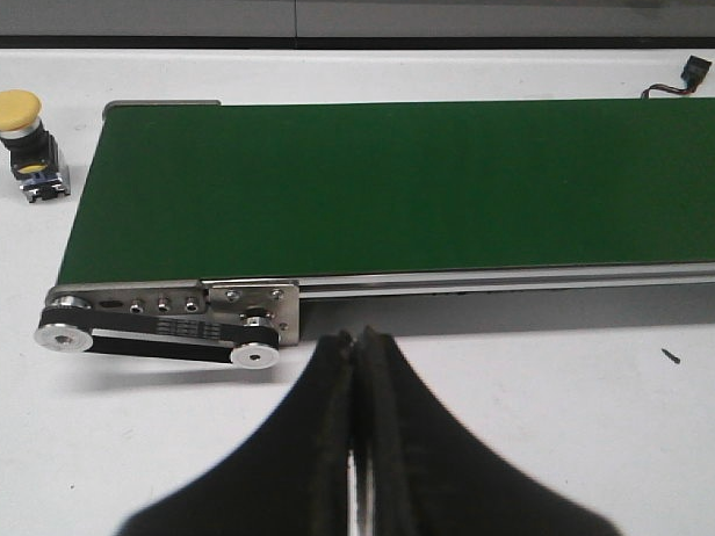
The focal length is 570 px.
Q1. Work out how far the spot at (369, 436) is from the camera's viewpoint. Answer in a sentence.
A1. In camera coordinates, the spot at (369, 436) has a depth of 95 millimeters.

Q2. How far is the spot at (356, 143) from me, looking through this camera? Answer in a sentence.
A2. The z-distance from the camera to the spot at (356, 143) is 380 millimeters.

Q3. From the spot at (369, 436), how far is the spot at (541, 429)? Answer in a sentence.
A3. As the crow flies, the spot at (369, 436) to the spot at (541, 429) is 280 millimeters.

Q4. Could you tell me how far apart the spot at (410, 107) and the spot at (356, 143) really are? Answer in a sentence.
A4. A straight line from the spot at (410, 107) to the spot at (356, 143) would be 55 millimeters long.

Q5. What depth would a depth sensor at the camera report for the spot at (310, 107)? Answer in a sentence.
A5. The spot at (310, 107) sits 400 millimeters from the camera.

